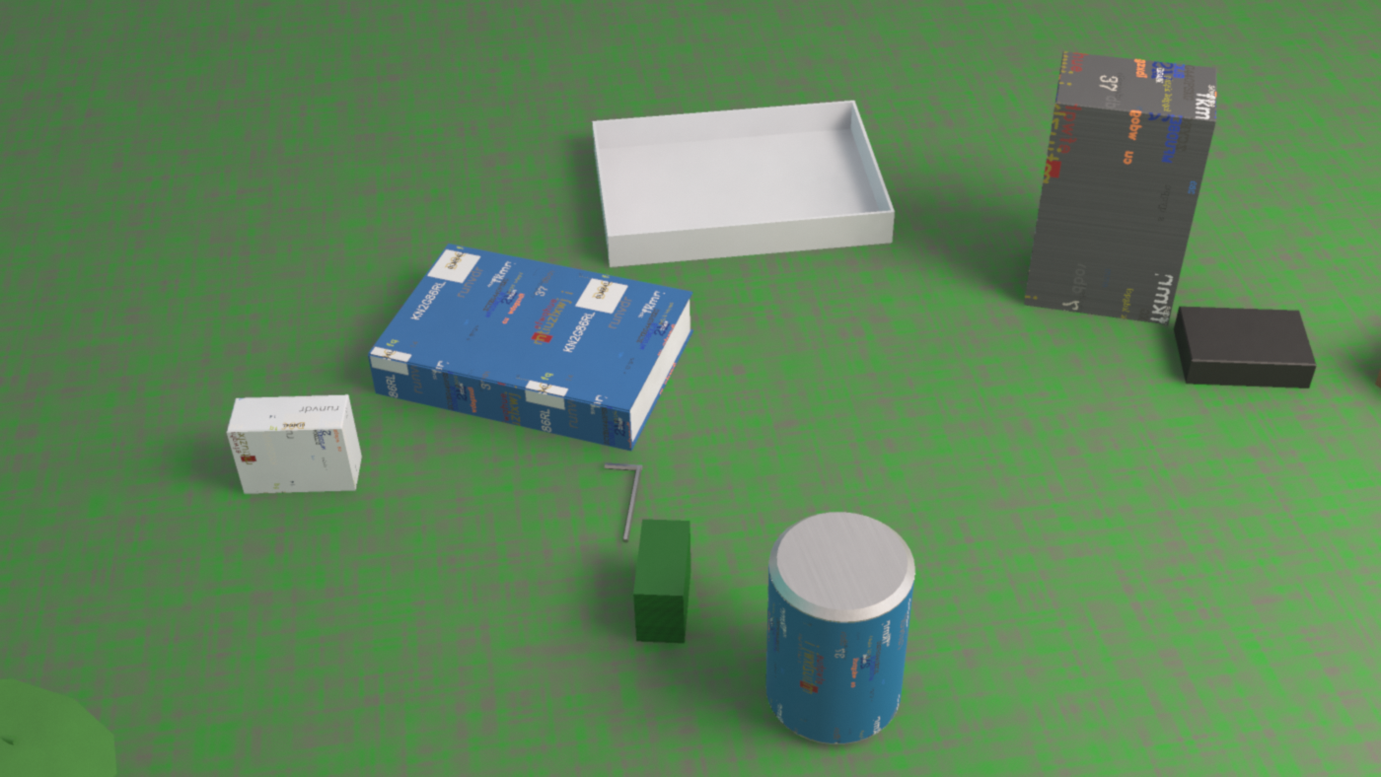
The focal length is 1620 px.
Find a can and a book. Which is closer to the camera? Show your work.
Can: at (837, 626), depth ≈ 80.0 cm
Book: at (535, 345), depth ≈ 106.4 cm
Compare the depths: 80.0 < 106.4
Closer: can
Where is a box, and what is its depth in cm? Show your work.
Pixel: (1121, 185)
Edge pixels: (1103, 315), (1143, 61)
Size in pixels = √((1143 − 1103)² + (315 − 61)²) = 257 px
Physical size ≈ 17.7 cm
Depth = focal length × physical size / size in pixels = 1620 × 17.7 / 257 = 111.6 cm
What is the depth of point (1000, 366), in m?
1.094
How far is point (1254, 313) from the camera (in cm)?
109.7
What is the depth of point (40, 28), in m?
1.454
